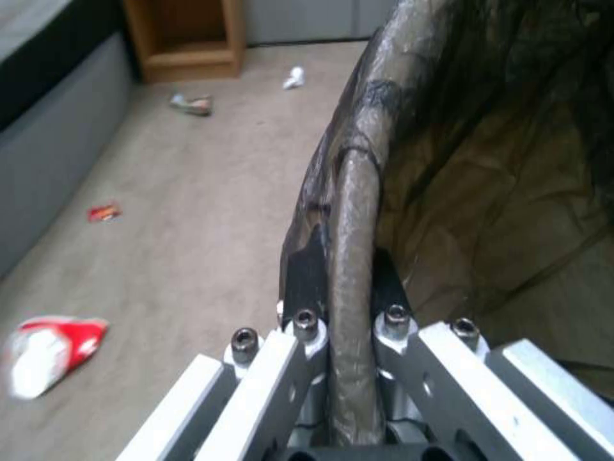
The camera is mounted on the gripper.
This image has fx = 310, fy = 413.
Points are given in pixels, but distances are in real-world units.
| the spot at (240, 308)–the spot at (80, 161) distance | 677 mm. |
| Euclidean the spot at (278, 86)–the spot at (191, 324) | 892 mm. |
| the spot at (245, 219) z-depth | 753 mm. |
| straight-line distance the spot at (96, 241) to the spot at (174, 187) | 212 mm. |
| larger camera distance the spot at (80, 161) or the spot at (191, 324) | The spot at (80, 161). |
